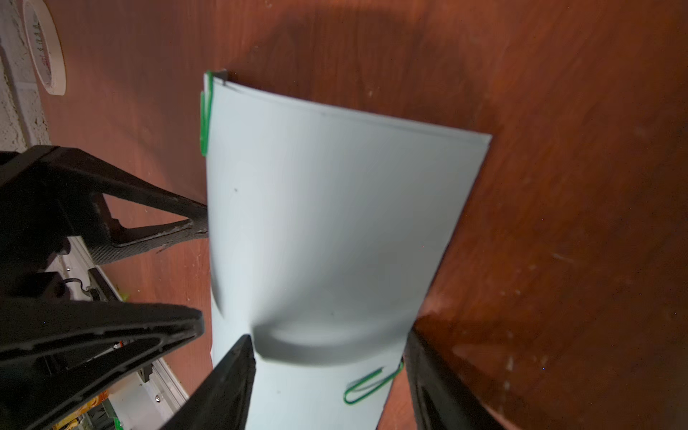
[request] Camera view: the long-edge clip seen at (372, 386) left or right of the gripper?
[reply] right
